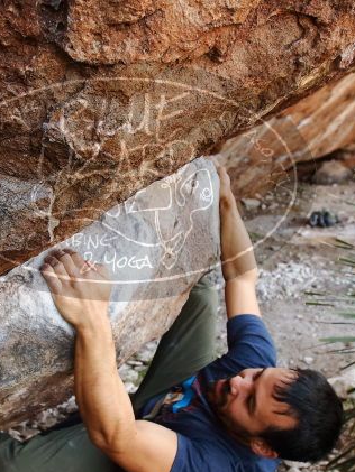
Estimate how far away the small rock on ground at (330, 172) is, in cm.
550.4
